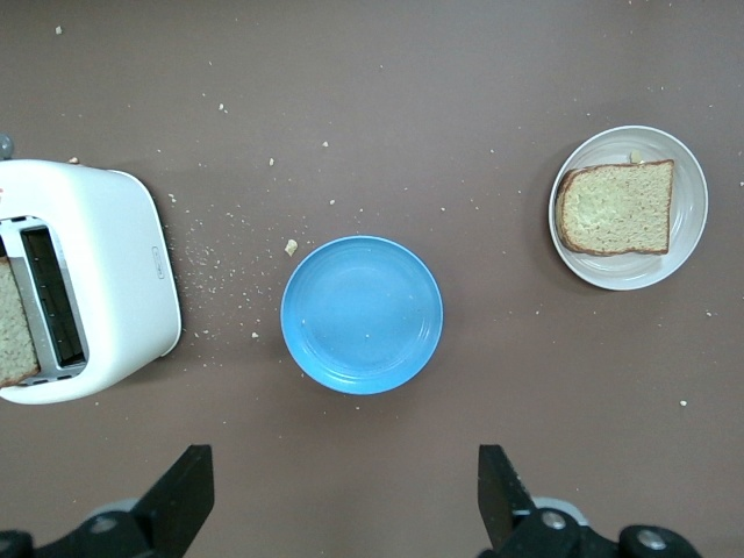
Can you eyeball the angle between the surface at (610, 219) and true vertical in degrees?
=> 89
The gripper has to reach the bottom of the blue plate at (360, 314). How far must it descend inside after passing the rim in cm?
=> 1.6
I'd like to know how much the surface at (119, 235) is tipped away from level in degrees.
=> 90
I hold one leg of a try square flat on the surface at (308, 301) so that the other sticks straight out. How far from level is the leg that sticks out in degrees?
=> 76
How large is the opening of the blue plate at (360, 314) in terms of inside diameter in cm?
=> 18.5
